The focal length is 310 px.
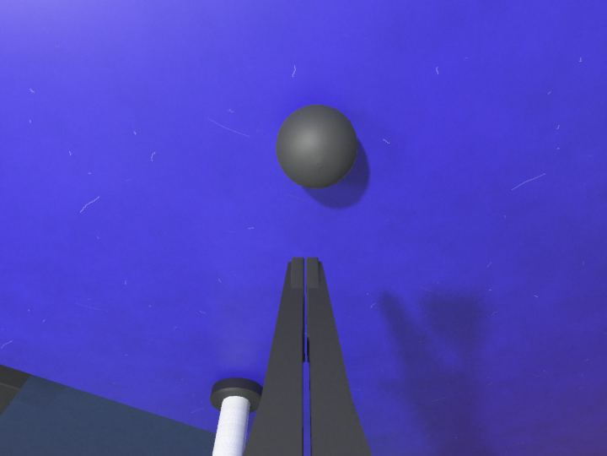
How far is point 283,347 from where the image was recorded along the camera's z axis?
0.282 feet

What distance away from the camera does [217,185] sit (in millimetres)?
307

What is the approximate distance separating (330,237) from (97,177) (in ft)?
0.798

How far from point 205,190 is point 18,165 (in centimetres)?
17.3

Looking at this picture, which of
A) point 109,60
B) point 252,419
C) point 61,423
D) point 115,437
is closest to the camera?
point 109,60

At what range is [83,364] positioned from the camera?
0.483 meters

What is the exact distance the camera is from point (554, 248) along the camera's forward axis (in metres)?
0.364

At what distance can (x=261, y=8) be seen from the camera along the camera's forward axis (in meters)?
0.225

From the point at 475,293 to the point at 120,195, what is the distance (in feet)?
1.437

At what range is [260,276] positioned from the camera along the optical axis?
38.1cm

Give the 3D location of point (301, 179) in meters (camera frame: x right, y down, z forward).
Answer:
(-0.002, -0.038, 0.239)

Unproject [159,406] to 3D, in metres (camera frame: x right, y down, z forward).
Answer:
(-0.264, 0.327, 0.565)

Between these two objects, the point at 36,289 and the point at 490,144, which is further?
the point at 36,289

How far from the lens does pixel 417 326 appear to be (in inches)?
17.47

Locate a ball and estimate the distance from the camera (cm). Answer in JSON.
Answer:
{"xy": [316, 146], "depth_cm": 22.0}

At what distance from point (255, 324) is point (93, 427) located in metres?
2.272

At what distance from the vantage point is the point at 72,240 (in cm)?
34.3

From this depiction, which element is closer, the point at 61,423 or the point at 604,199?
the point at 604,199
